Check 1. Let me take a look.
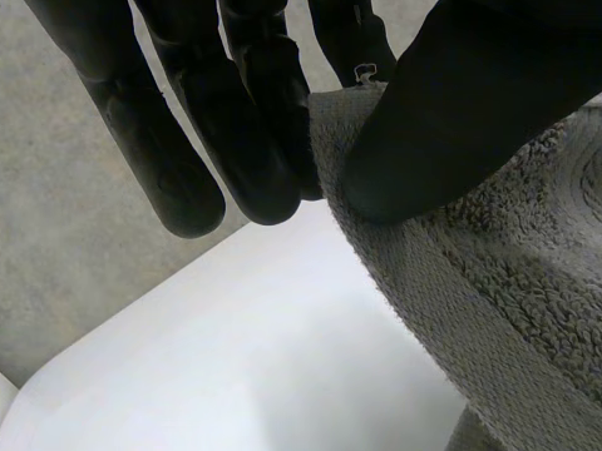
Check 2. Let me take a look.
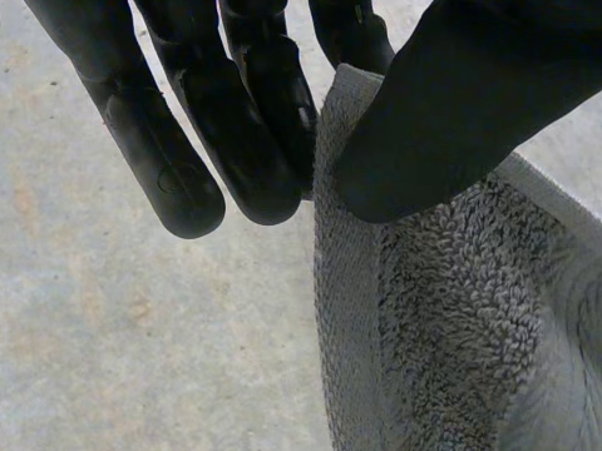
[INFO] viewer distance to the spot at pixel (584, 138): 76 cm
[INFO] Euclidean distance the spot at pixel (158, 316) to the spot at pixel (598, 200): 68 cm
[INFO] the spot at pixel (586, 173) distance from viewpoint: 75 cm
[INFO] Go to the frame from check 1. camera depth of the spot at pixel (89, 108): 57 cm
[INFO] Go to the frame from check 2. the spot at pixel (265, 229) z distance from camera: 71 cm
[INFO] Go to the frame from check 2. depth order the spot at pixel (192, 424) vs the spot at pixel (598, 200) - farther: the spot at pixel (598, 200)
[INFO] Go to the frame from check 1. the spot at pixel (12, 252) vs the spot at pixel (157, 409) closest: the spot at pixel (157, 409)
